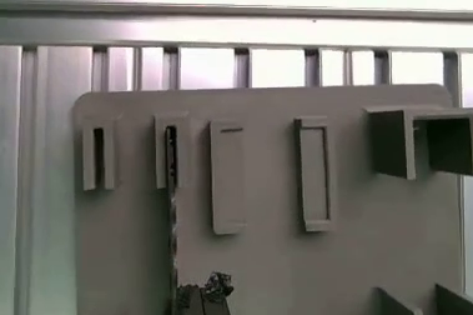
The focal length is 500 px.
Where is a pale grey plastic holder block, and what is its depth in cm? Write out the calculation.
Position in the image: (337, 249)
Endpoints: (76, 245), (460, 235)
Span in the image = √((460 − 76)² + (245 − 235)²) = 384 px
Real span ≈ 20.9 cm
Distance = focal length × real span / span in the image = 500 × 20.9 / 384 = 27.2 cm
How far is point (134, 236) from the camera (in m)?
0.266
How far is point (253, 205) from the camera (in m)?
0.267
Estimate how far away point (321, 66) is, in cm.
27.8
